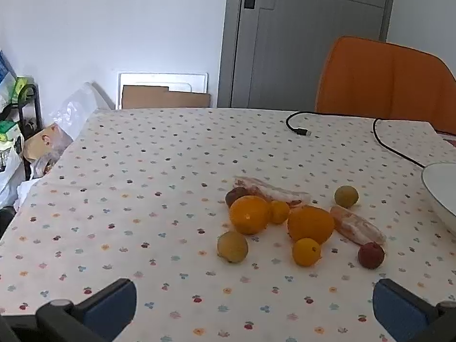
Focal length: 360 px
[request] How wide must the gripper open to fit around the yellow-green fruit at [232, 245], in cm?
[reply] 2.6 cm, roughly.
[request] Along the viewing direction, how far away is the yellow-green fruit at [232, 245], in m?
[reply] It's about 0.304 m away.
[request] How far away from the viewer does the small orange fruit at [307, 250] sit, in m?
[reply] The camera is 0.308 m from the small orange fruit at [307, 250].
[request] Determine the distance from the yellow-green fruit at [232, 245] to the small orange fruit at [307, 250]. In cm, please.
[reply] That's roughly 6.5 cm.
